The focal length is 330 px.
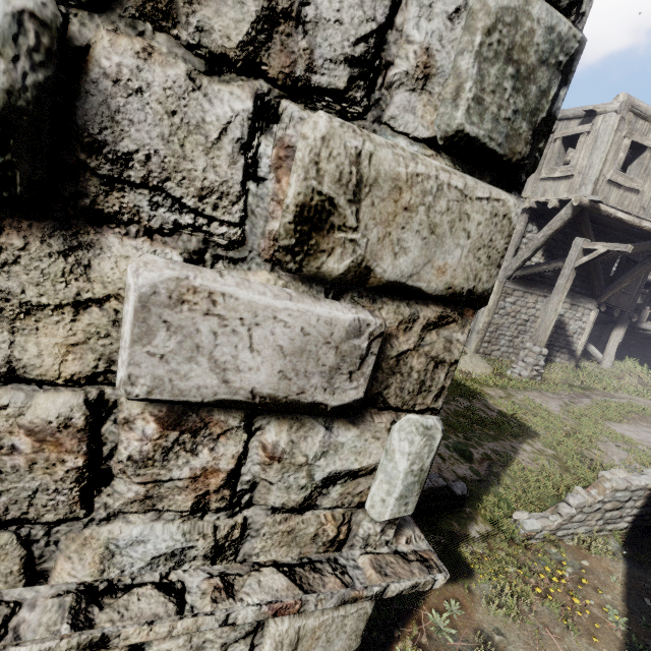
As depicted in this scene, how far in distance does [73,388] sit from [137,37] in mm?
1174

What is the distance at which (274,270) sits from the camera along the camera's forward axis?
1.30 meters

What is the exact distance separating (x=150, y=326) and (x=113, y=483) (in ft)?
2.42

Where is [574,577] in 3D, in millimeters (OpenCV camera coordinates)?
(3143, 3181, 4113)

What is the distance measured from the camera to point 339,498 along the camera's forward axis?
5.88 ft

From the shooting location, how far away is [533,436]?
6836 mm

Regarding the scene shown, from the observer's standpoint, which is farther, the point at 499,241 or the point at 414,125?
the point at 499,241

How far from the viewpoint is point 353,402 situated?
1.54 metres

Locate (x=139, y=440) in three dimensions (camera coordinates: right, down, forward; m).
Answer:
(-0.76, 0.48, 1.34)

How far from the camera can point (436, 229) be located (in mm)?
1418

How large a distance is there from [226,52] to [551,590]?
566 cm

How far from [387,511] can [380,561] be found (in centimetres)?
40

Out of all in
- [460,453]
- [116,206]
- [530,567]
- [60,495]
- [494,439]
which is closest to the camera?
[116,206]

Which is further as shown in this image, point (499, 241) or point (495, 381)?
point (495, 381)

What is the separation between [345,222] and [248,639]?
2380 mm

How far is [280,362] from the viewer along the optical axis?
1.36 meters

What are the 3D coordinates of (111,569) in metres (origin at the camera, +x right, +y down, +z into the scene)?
(-0.97, 1.11, 1.48)

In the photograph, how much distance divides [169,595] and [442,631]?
329 cm

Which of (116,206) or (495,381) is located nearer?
(116,206)

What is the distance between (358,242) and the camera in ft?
4.30

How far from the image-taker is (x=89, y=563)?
1433 millimetres

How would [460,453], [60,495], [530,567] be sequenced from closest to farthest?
[60,495], [530,567], [460,453]

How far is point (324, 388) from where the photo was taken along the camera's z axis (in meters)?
1.47
